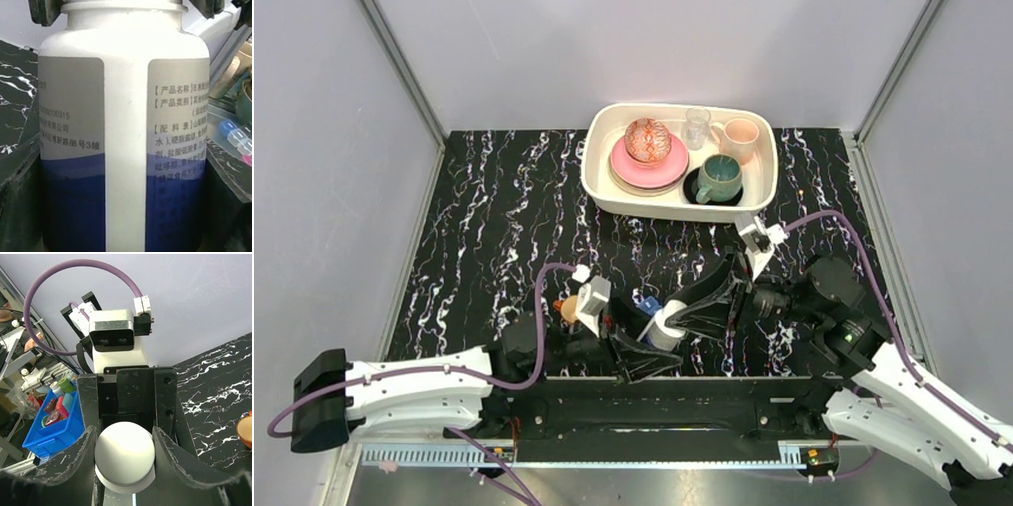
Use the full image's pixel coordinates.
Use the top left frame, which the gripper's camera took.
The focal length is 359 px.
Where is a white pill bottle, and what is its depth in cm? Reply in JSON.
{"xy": [124, 114], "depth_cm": 8.6}
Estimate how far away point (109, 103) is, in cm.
8.5
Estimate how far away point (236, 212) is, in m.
0.080
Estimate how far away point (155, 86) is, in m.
0.086
